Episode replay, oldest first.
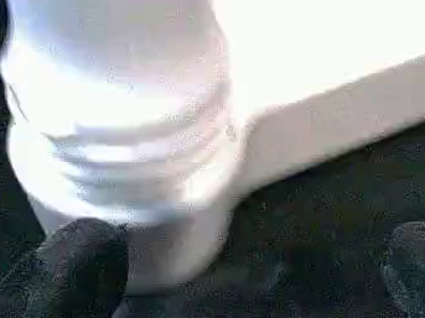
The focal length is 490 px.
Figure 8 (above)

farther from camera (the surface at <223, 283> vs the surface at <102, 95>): surface at <223, 283>
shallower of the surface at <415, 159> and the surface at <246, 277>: surface at <246, 277>
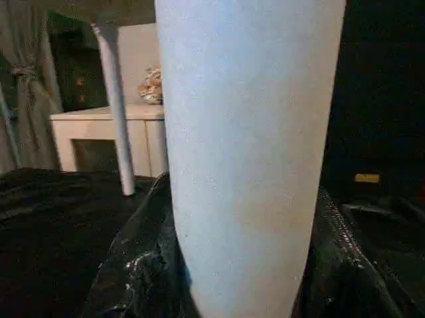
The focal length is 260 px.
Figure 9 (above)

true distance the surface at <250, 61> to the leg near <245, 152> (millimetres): 18
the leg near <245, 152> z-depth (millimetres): 57
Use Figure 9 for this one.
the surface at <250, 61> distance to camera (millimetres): 51
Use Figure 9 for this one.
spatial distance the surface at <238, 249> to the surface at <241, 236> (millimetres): 4
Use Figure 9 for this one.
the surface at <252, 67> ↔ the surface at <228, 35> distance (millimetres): 7
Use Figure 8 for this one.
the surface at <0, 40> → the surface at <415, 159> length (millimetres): 162
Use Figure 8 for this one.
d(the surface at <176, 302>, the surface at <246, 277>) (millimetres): 21
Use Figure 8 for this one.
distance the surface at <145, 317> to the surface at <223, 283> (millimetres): 24
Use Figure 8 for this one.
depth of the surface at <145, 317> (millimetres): 128
